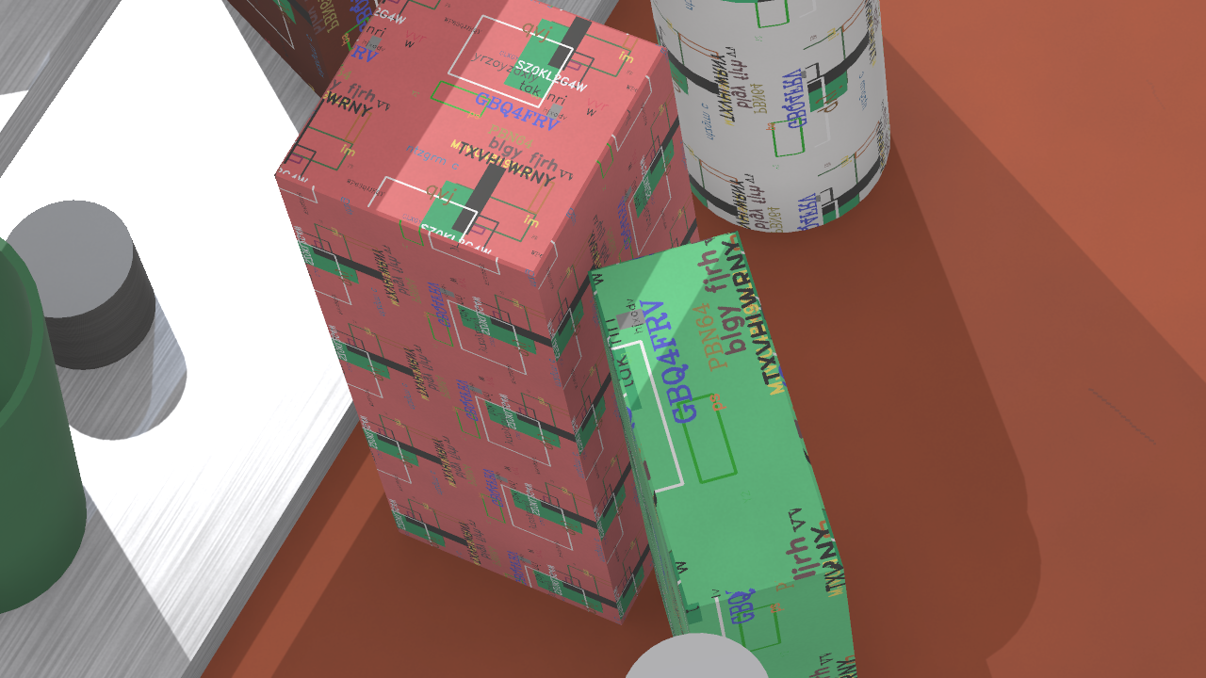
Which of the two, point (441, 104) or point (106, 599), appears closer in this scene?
point (441, 104)

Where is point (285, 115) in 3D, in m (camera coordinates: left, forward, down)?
(0.096, 1.178, -0.067)

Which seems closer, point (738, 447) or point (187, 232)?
point (738, 447)

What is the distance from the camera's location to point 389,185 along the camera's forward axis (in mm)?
941

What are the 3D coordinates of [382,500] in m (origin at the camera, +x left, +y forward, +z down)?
(0.063, 1.125, 0.047)

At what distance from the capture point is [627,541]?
3.520ft

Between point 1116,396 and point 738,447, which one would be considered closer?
point 738,447

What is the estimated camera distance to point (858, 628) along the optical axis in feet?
3.57

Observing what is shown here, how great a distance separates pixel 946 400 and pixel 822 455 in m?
0.04

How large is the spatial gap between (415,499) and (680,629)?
0.412 ft

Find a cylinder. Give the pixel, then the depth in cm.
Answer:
(86, 282), 112.1 cm

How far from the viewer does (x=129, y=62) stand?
1194 millimetres

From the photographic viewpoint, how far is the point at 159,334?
1146mm

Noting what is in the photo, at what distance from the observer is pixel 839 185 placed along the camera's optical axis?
1.13 metres

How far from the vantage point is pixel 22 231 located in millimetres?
1131

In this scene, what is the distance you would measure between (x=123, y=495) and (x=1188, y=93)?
0.34 meters

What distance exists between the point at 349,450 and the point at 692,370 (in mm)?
224

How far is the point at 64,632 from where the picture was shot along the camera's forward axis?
1.10 meters
